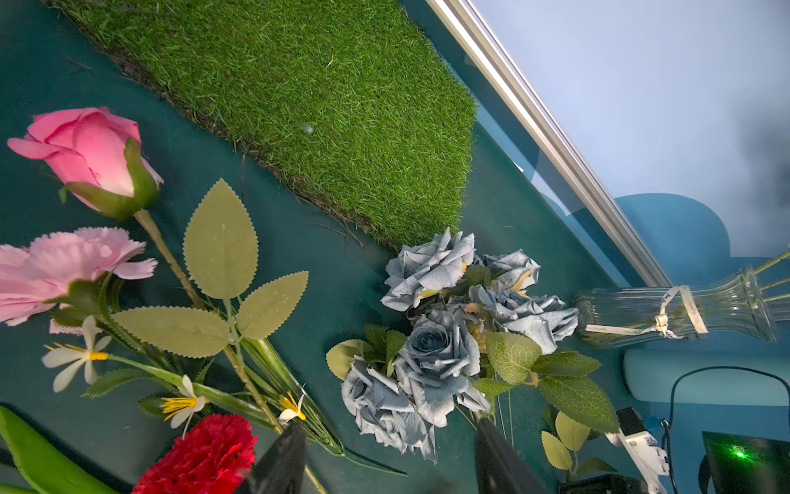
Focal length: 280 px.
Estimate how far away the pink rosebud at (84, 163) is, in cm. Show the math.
Actual span: about 4.7 cm
Opposite edges: (66, 189), (119, 117)
Span in pixels = sqrt((119 - 66)^2 + (189 - 117)^2) = 89 px
Depth = focal length * actual span / span in pixels = 280 * 4.7 / 89 = 14.8 cm
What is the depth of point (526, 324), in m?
0.211
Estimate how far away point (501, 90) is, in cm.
37.5
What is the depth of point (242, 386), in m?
0.205
